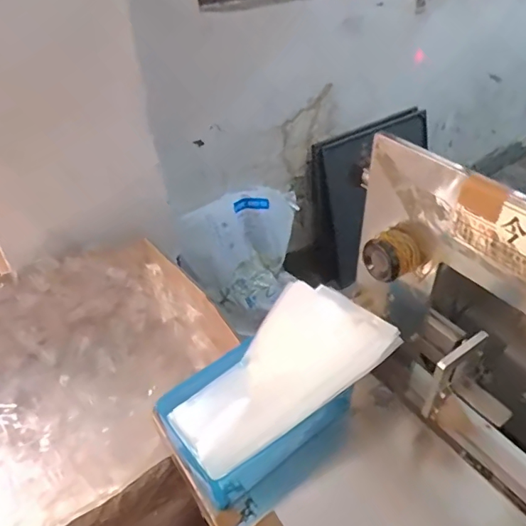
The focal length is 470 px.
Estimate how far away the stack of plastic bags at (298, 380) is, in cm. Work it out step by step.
Endpoints: (185, 446), (362, 306)
Real size: about 25.1 cm
Apparent size = sqrt((362 - 185)^2 + (446 - 306)^2) = 226 px
Distance from the camera = focal length * real size / apparent size = 470 * 25.1 / 226 = 52.2 cm
